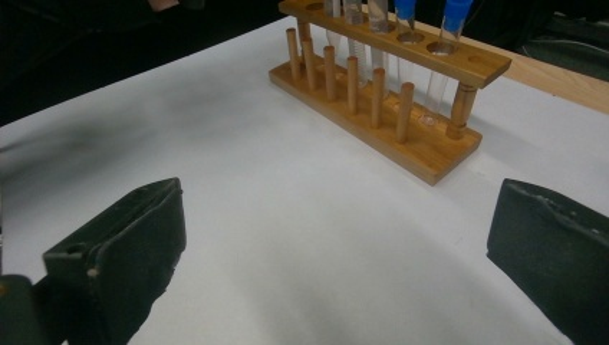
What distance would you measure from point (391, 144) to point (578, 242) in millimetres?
214

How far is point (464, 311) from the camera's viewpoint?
0.623 ft

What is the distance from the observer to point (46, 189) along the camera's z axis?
300 mm

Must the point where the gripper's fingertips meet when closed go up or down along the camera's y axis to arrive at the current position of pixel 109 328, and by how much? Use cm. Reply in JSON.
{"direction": "down", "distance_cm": 2.1}

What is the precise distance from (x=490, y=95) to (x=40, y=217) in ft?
1.488

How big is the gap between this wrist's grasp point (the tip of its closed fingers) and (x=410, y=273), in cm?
13.0

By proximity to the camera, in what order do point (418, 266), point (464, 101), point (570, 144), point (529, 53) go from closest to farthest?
1. point (418, 266)
2. point (464, 101)
3. point (570, 144)
4. point (529, 53)

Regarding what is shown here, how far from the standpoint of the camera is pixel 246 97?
1.235 ft

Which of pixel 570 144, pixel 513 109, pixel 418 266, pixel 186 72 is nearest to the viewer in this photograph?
pixel 418 266

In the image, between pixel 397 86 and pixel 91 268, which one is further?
pixel 397 86

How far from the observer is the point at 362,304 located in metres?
0.199

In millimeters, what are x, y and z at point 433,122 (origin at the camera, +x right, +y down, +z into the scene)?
(119, -46, 286)

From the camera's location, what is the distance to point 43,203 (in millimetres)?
288

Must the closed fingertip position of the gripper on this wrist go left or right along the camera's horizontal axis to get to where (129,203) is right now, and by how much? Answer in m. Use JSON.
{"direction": "left", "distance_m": 0.049}

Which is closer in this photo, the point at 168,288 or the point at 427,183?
the point at 168,288

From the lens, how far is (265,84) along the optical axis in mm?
392

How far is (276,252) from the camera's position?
0.758ft

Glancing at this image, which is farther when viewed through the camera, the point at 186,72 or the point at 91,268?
the point at 186,72

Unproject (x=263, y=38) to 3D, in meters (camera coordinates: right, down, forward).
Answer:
(-0.062, -0.211, 0.485)

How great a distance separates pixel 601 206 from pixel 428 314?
0.159m

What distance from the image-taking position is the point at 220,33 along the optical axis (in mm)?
546

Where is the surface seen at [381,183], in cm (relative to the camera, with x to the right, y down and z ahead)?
(6.6, 0.8, 26.4)

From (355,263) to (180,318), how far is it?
0.403 ft

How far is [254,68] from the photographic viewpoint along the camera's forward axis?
0.422 m

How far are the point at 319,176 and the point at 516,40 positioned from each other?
5.229 feet

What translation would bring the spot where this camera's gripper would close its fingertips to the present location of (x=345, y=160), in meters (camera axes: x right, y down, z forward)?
(0.030, -0.020, 0.175)

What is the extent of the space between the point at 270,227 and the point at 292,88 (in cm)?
17.9
